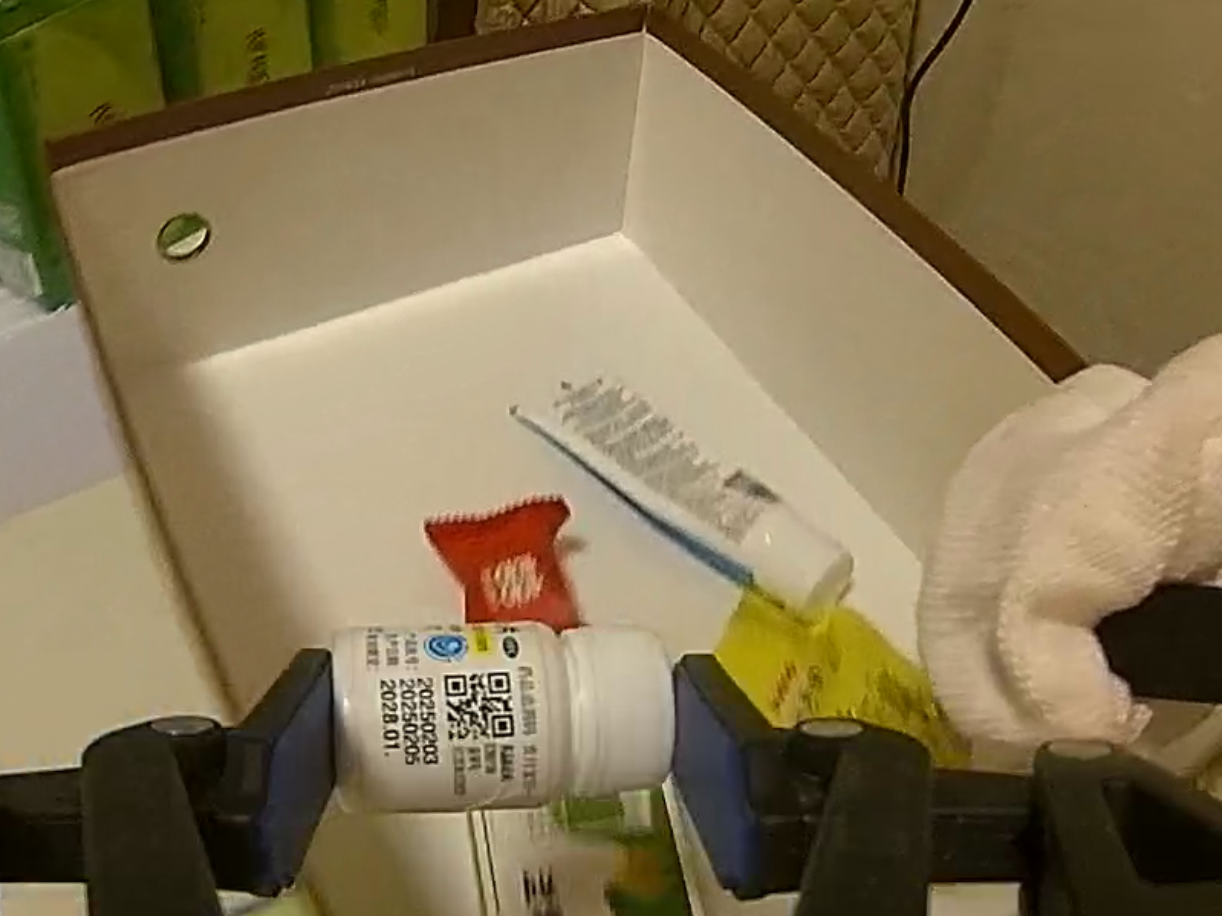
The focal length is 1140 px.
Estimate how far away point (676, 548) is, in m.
0.397
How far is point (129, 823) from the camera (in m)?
0.083
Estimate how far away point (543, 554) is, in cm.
35.9
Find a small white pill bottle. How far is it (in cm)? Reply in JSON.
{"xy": [450, 717], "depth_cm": 14.4}
